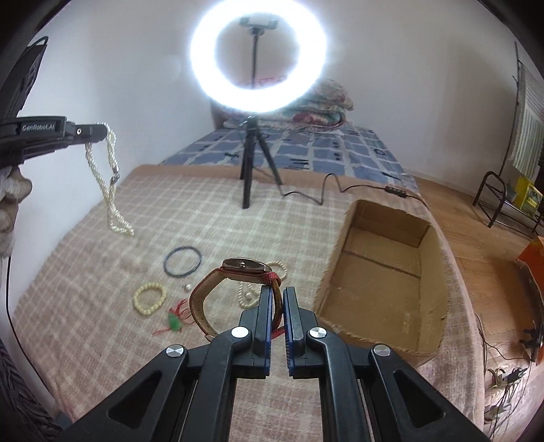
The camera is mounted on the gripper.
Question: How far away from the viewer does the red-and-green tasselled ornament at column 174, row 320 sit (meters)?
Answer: 0.250 m

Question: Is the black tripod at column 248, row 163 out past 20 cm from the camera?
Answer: yes

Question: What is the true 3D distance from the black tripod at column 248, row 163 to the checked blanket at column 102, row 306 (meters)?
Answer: 0.407 m

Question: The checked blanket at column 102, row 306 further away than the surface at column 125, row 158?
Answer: no

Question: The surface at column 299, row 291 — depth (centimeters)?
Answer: 29.1 cm

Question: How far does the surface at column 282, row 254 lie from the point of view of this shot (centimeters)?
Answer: 35.0 cm

